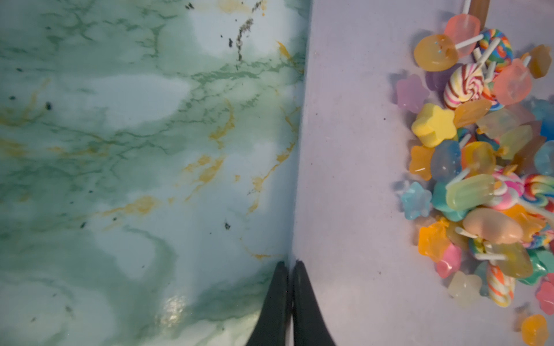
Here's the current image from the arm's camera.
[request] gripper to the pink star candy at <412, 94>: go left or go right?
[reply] Right
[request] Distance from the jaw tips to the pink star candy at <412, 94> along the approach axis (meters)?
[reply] 0.06 m
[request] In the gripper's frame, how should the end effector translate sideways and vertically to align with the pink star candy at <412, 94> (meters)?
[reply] 0.08 m to the right; 0.07 m up
